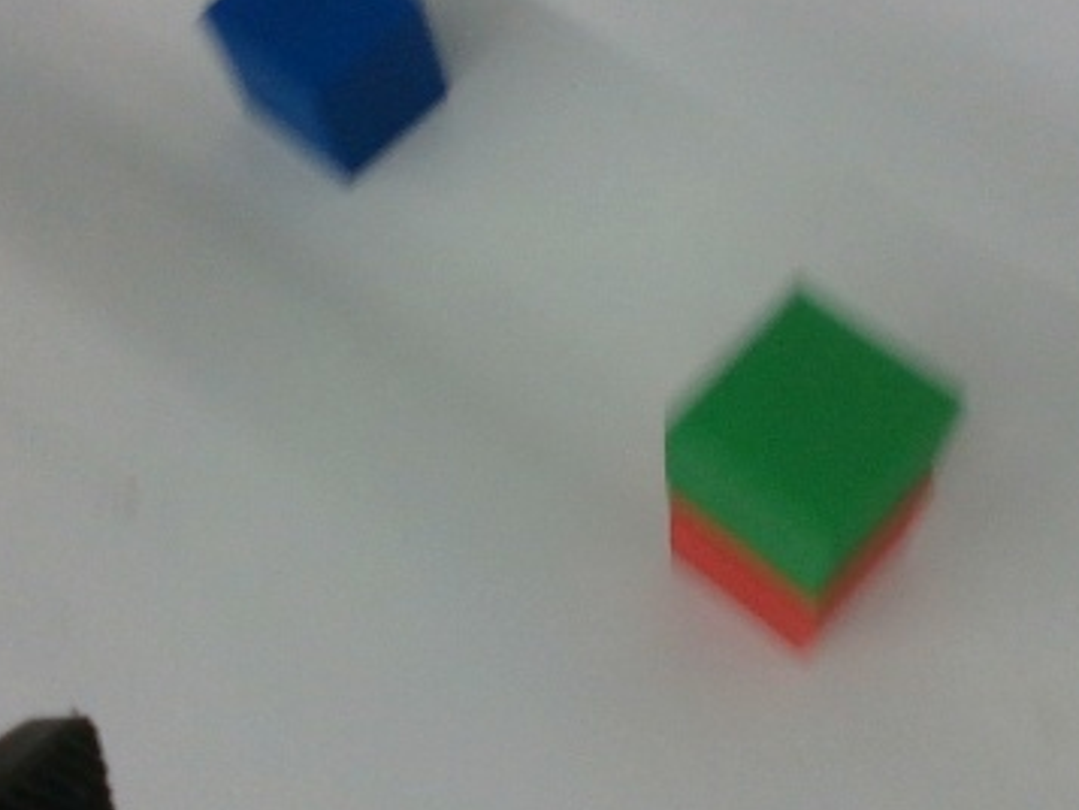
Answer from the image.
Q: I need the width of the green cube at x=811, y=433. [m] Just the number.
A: 0.050
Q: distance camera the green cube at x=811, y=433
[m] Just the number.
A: 0.306
